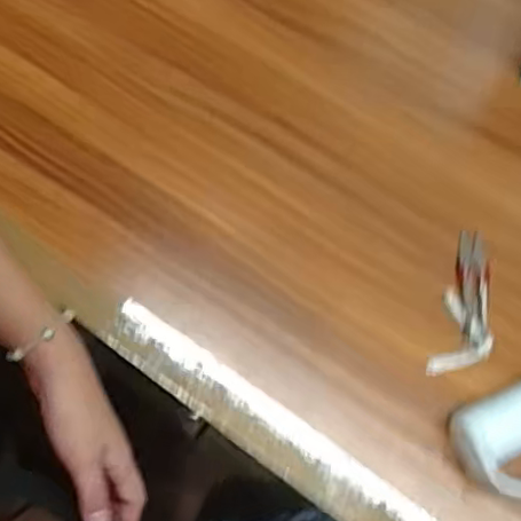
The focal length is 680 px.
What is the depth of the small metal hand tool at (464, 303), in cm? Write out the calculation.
Edges: (476, 233), (440, 376)
Actual span across the line of sight: about 11.9 cm
Span in pixels = sqrt((476 - 440)^2 + (376 - 233)^2) = 147 px
Distance = focal length * actual span / span in pixels = 680 * 11.9 / 147 = 55.0 cm
